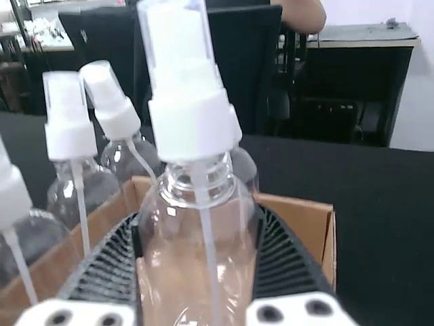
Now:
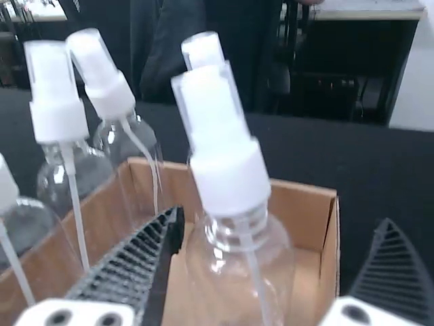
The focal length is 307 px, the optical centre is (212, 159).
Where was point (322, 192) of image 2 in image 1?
[319, 207]
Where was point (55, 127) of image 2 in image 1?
[66, 146]
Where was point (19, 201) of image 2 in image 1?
[31, 212]
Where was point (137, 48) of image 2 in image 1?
[141, 76]
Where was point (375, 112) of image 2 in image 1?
[375, 134]
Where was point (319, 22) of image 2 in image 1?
[318, 50]
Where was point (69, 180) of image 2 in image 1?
[77, 195]
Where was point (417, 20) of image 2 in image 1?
[411, 47]
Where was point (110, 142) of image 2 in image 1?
[116, 160]
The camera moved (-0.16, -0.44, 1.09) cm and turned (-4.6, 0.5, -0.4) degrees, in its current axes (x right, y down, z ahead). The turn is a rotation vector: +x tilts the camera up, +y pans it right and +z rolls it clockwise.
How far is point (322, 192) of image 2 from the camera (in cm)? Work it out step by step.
Match in image 1: (319, 207)
Lens distortion: small
With the camera's turn undone = (319, 207) rotated by (4.6, -0.5, 0.4) degrees = (315, 183)
Disparity in y = 183 - 192 = -9 px, too small to triangulate
Estimated depth ≈ 20.0 cm
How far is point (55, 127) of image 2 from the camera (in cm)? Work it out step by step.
Match in image 1: (66, 146)
Lens distortion: small
With the camera's turn undone = (66, 146) rotated by (4.6, -0.5, 0.4) degrees = (62, 120)
Disparity in x = 62 - 55 = 7 px, too small to triangulate
Estimated depth ≈ 14.0 cm
